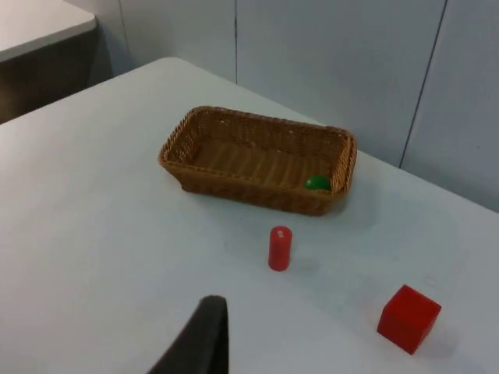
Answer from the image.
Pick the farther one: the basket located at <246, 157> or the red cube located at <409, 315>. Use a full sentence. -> From the camera's viewpoint, the farther of the basket located at <246, 157> and the red cube located at <409, 315> is the basket.
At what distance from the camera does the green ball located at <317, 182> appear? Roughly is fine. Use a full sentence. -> In this image, the depth of the green ball located at <317, 182> is roughly 72 cm.
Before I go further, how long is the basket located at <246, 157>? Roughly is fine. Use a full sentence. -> The actual length of the basket located at <246, 157> is close to 30 cm.
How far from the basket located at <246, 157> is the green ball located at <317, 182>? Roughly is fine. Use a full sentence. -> The segment joining the green ball located at <317, 182> and the basket located at <246, 157> has a length of 17 cm.
